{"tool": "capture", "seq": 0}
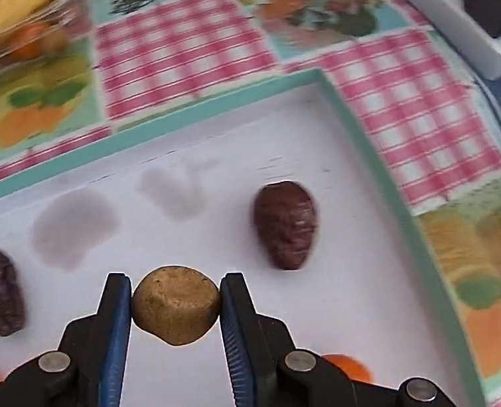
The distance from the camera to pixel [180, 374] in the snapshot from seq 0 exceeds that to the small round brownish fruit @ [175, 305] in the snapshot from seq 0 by 3.3 inches.
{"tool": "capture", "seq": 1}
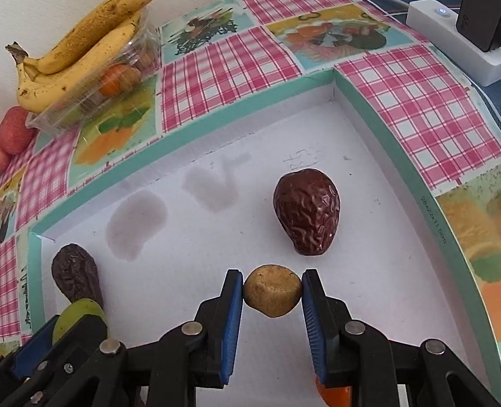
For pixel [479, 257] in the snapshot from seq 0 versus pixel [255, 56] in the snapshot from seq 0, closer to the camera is pixel [479, 257] in the snapshot from seq 0.
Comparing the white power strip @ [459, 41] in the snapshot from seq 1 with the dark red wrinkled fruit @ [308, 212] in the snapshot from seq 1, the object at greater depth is the white power strip.
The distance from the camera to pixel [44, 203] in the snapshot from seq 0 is 9.4 inches.
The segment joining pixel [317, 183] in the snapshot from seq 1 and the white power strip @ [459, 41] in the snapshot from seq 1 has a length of 8.2 inches.
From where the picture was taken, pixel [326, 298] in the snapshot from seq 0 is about 8.2 inches away.
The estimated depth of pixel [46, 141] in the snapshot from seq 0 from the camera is 10.0 inches.
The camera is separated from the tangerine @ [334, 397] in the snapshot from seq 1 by 3.6 inches.
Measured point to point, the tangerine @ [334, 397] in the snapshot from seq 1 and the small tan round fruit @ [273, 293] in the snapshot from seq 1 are 2.2 inches apart.
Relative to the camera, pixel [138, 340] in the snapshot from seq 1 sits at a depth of 6.0 inches.
